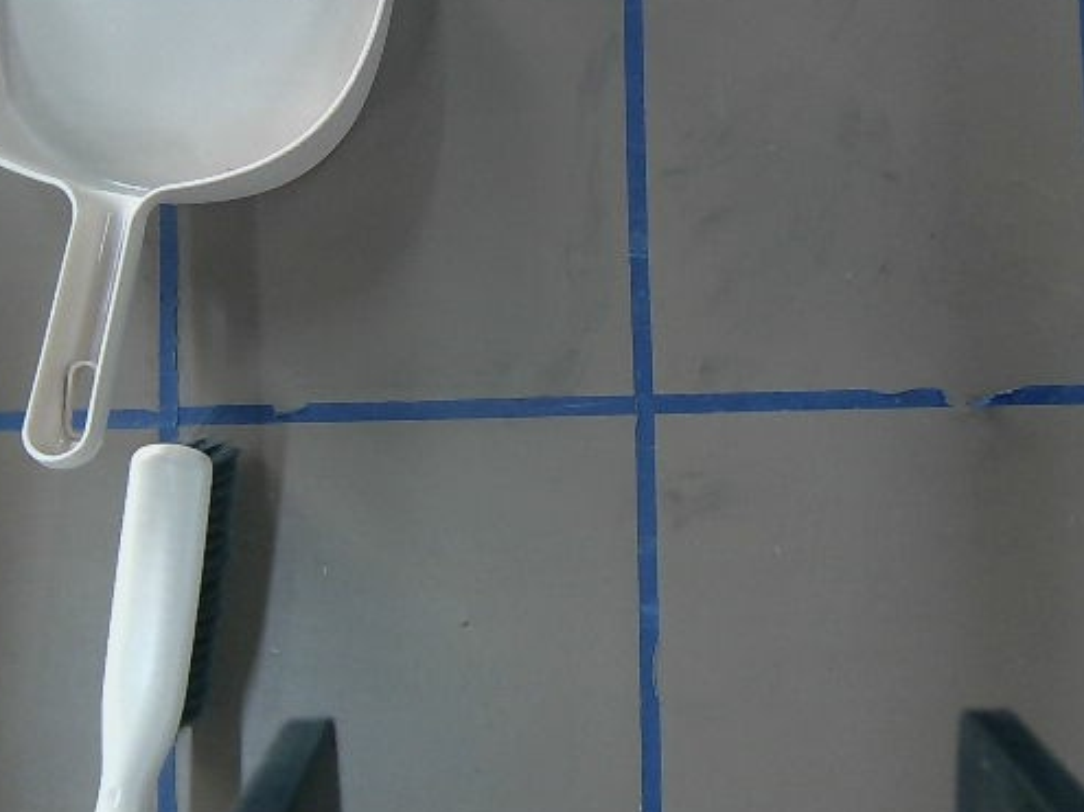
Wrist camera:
- breadth of the handle seen at (77, 357): 1.3 in
- the handle seen at (77, 357) long side: 5.0 in
